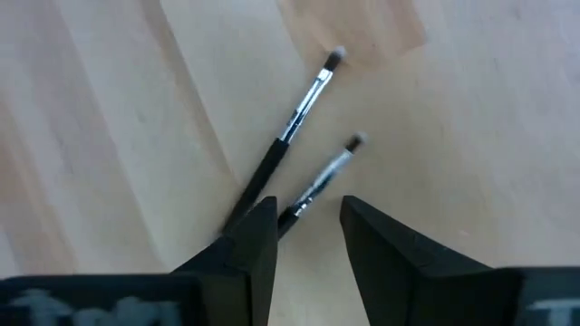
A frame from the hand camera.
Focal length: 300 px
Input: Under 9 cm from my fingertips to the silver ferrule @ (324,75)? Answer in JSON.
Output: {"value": true}
